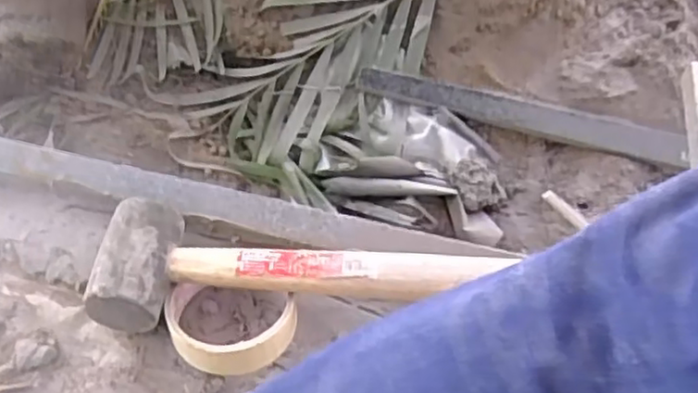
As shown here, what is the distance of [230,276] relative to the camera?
41.4 cm

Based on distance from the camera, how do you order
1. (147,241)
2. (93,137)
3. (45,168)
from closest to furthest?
(147,241), (45,168), (93,137)

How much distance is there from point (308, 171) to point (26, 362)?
1.069 feet

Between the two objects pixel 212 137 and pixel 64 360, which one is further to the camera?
pixel 212 137

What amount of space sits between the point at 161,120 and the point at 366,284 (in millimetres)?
364

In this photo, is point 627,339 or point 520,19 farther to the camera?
point 520,19

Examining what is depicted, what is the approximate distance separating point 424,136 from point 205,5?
298mm

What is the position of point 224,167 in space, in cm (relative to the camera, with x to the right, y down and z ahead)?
(-12.4, -2.9, 64.4)

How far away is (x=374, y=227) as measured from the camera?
1.489 feet

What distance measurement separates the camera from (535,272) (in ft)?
0.731

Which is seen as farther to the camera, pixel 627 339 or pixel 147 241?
pixel 147 241

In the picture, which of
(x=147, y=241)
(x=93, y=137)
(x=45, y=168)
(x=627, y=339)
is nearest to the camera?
(x=627, y=339)

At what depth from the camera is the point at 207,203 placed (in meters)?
0.461

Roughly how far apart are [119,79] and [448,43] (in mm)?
353

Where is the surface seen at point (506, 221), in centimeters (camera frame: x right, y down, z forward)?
(14.6, 2.3, 64.4)

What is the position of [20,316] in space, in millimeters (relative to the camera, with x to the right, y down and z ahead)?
(-227, 83, 434)

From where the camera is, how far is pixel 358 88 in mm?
690

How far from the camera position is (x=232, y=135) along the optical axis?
0.685 m

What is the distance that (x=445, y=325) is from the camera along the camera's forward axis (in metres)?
0.231

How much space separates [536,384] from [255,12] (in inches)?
24.05

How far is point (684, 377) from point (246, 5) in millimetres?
642

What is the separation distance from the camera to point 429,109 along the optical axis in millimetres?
677

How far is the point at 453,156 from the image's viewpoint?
665 millimetres
